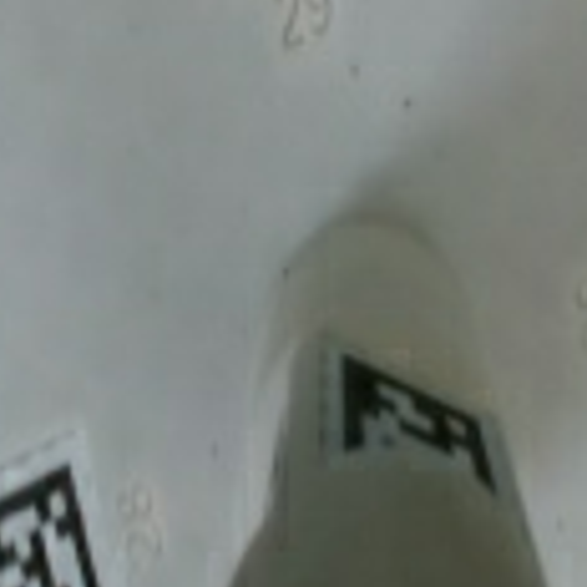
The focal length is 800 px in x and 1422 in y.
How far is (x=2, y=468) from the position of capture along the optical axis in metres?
0.147

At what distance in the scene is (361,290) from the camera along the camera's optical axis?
11.2 cm

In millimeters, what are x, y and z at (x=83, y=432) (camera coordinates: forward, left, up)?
(146, 38, -14)

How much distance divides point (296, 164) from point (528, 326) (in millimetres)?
45

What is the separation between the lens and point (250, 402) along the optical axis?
0.144 m

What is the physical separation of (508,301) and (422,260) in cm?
1.8

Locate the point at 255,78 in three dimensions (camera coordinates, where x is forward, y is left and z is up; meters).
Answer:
(0.135, 0.006, 0.020)

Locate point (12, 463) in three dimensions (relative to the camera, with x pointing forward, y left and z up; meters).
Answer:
(0.147, 0.050, -0.017)

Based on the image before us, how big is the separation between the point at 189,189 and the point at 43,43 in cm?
2.7

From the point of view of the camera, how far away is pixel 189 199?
5.47 inches

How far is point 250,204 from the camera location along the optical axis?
139 millimetres

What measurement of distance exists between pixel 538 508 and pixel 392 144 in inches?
1.89

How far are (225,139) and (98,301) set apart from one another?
0.091 ft

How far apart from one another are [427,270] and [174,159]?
0.146 feet

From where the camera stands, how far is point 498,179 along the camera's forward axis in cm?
13.7

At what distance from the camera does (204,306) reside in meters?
0.142

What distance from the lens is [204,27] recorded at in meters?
0.134

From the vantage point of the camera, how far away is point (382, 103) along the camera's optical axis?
13.6cm
